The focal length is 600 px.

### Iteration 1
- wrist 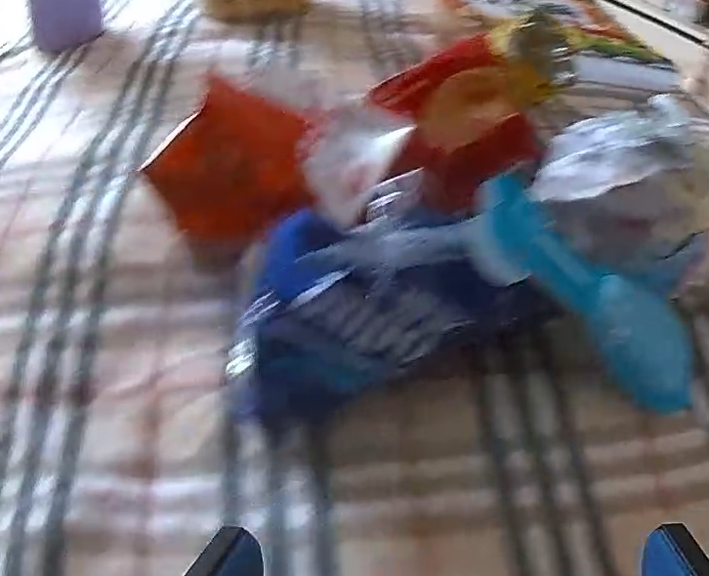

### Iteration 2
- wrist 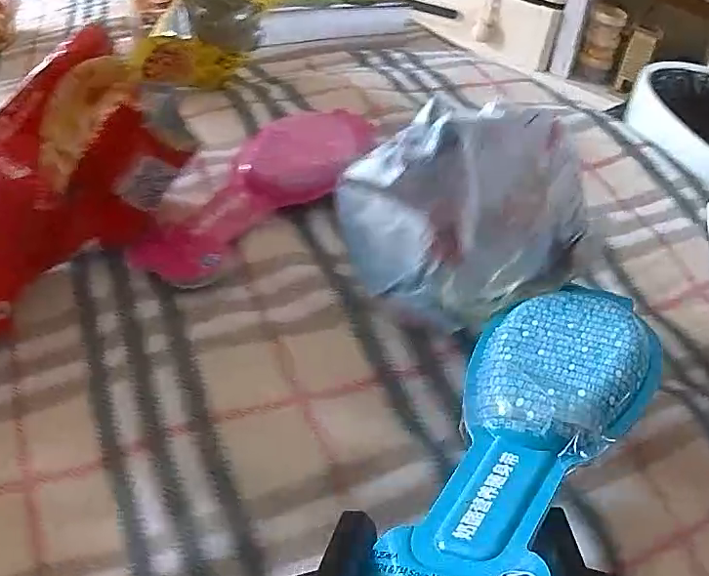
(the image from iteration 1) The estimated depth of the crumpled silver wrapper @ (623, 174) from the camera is 7.2 inches.

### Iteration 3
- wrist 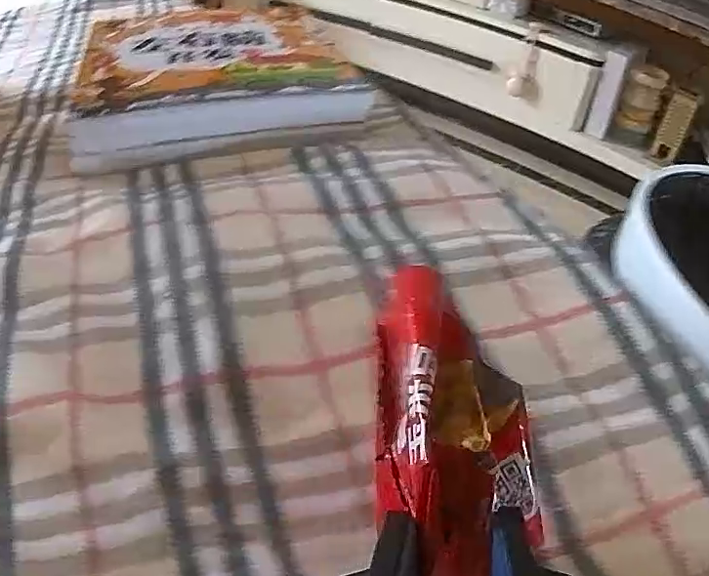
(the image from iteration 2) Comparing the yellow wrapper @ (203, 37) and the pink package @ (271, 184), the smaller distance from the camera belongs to the pink package.
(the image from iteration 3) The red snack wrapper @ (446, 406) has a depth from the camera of 4.6 inches.
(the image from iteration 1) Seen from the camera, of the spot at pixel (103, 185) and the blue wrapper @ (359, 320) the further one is the spot at pixel (103, 185).
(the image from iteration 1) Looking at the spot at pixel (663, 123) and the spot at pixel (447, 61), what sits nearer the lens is the spot at pixel (663, 123).
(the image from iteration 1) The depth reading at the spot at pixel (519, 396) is 7.3 inches.
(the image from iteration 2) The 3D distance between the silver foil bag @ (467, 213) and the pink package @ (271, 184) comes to 3.3 inches.
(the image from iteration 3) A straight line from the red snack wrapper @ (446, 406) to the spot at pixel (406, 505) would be 0.9 inches long.
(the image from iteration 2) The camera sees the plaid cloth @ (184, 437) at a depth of 5.8 inches.
